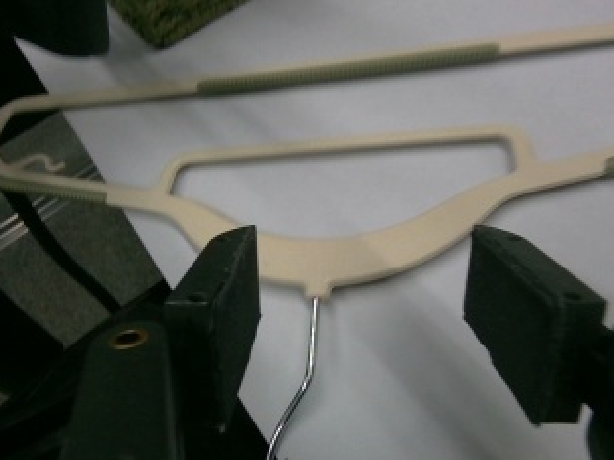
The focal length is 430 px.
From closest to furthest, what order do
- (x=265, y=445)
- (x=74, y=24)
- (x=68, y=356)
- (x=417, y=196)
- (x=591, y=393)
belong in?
(x=591, y=393) < (x=74, y=24) < (x=265, y=445) < (x=417, y=196) < (x=68, y=356)

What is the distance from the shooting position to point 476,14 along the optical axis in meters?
0.216

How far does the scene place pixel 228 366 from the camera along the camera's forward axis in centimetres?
7.6

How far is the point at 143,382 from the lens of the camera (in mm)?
60

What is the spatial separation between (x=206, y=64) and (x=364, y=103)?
0.104 meters

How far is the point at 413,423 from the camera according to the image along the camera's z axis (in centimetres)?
12.1

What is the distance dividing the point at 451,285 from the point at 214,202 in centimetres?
10.3

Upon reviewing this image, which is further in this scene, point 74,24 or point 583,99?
point 583,99

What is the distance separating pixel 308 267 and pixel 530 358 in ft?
0.290

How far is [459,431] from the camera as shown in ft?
0.383

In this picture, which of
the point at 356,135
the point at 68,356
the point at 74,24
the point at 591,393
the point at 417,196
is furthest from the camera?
the point at 68,356

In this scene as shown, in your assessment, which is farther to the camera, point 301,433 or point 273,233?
point 273,233

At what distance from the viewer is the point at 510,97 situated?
179 mm

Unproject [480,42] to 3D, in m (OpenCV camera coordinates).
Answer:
(0.082, -0.089, 0.198)

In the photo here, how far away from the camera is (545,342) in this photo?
0.068 m

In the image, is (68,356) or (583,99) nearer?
(583,99)

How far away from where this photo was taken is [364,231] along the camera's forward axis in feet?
0.523

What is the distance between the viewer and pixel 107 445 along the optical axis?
0.050m

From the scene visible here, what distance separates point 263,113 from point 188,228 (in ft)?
0.234

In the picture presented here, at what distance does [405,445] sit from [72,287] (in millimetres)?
1107

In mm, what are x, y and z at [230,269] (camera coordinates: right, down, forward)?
(-15, 8, 83)

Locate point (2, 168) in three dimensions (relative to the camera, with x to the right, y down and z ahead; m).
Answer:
(-0.157, -0.032, 0.227)
